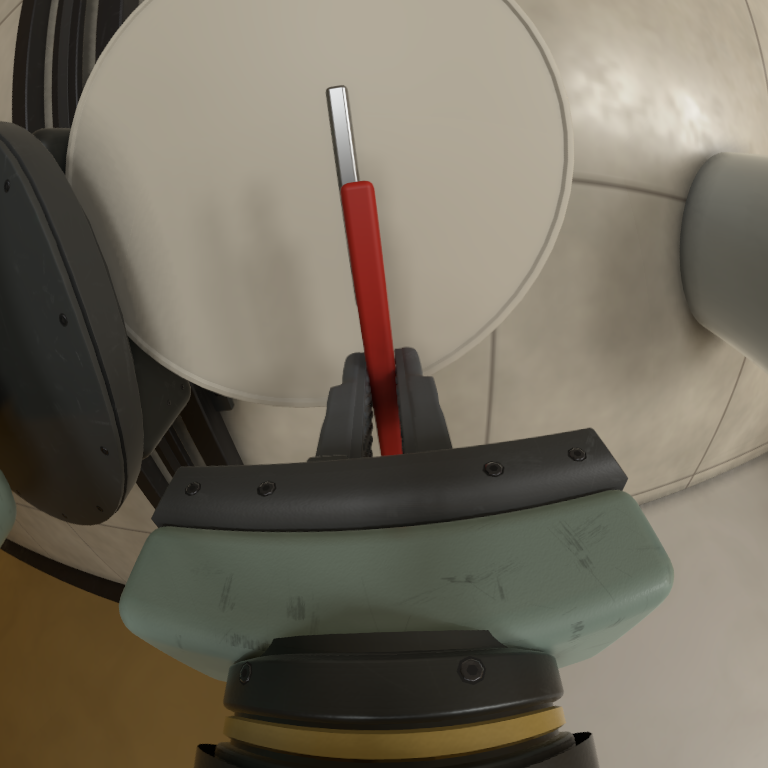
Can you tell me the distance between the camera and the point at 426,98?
0.14m

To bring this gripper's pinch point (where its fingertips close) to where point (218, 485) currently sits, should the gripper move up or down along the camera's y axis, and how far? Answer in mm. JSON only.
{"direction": "down", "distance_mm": 32}

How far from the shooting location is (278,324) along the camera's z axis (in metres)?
0.21

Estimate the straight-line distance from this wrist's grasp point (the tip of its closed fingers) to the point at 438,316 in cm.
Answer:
6.4

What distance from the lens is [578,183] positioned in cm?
30.3

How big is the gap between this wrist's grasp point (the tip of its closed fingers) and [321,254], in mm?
79

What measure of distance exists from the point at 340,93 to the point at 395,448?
154 millimetres

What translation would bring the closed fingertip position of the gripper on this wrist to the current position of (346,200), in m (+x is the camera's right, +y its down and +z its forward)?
(-0.013, -0.056, -0.058)

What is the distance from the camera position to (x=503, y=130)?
146mm

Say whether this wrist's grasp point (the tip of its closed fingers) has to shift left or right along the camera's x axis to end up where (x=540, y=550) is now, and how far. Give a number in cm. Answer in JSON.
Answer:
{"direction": "right", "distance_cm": 2.7}

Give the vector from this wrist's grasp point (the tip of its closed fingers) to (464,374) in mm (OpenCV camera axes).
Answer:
(104, -5, 269)

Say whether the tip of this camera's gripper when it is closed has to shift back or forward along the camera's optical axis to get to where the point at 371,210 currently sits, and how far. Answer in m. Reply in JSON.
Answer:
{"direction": "back", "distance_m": 0.055}

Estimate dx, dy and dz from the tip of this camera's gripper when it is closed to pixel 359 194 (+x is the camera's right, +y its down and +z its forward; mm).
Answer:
(-8, -57, -59)

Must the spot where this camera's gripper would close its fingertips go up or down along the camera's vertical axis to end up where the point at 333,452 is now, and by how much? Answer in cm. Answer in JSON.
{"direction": "down", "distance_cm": 2.8}

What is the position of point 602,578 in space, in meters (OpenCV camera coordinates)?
(0.036, 0.032, 0.042)

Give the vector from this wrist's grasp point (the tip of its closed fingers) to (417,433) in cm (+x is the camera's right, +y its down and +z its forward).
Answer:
(1.0, 2.2, -6.2)

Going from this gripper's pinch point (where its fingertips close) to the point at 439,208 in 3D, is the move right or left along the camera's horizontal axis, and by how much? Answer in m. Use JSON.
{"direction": "right", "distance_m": 0.031}

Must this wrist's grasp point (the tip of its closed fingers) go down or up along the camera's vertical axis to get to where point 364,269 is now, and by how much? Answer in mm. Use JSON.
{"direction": "up", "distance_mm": 34}
